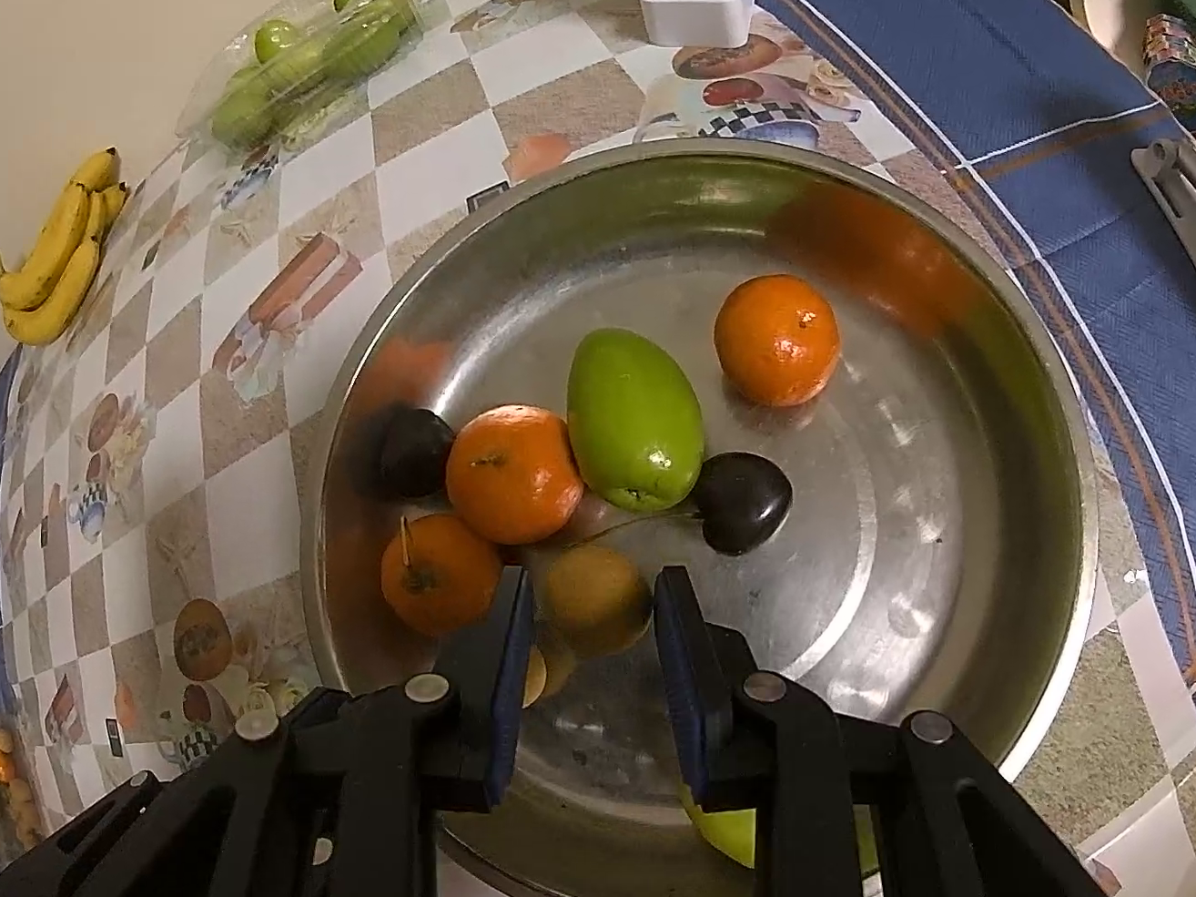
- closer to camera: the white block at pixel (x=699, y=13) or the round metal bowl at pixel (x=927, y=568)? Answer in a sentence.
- From the camera's viewpoint, the closer of the white block at pixel (x=699, y=13) and the round metal bowl at pixel (x=927, y=568) is the round metal bowl.
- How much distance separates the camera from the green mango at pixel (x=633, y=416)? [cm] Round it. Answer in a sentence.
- The distance between the lens and the green mango at pixel (x=633, y=416) is 14 centimetres.
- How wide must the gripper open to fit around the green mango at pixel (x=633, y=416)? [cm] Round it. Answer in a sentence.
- To grasp the green mango at pixel (x=633, y=416), the gripper must open about 4 centimetres.
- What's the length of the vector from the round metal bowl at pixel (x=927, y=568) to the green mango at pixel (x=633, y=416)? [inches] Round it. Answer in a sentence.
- The actual distance between the round metal bowl at pixel (x=927, y=568) and the green mango at pixel (x=633, y=416) is close to 4 inches.
